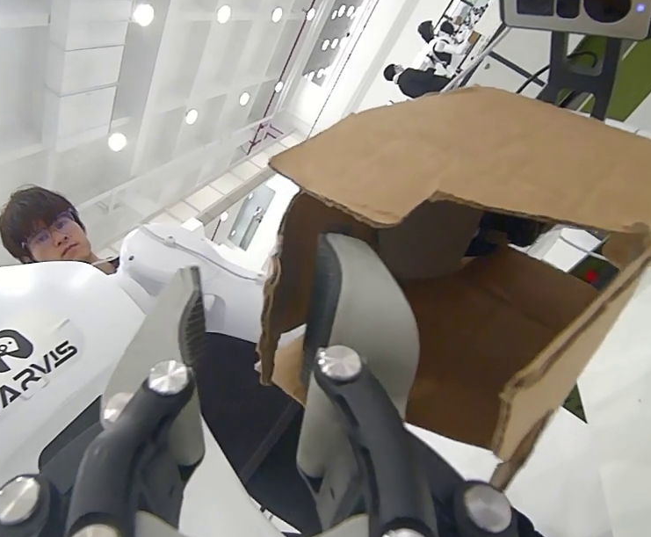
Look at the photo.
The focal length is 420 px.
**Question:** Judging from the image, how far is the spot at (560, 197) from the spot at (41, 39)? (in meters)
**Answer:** ~4.237 meters.

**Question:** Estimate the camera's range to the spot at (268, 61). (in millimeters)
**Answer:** ~5832 millimeters.

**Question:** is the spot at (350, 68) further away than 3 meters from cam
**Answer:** Yes.

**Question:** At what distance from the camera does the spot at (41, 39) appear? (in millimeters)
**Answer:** ~3073 millimeters.

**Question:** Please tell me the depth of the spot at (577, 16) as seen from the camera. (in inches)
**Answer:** ~7.3 inches.

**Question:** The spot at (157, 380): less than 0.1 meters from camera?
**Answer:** Yes.

